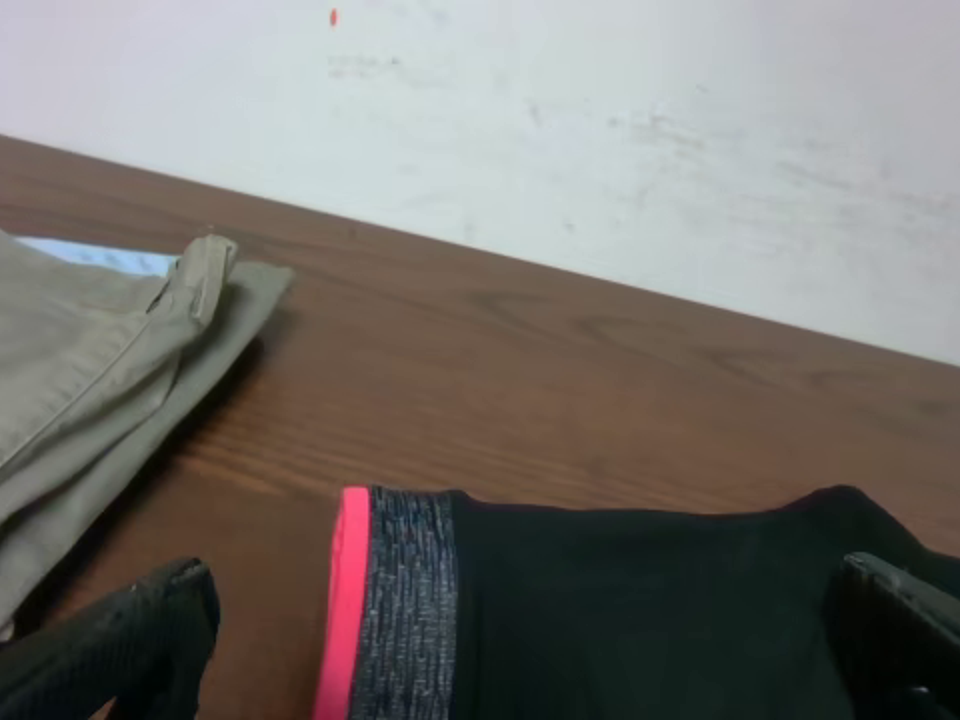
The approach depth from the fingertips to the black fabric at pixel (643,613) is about 13 cm.
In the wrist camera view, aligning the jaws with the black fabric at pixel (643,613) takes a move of 5 cm right and 15 cm down.
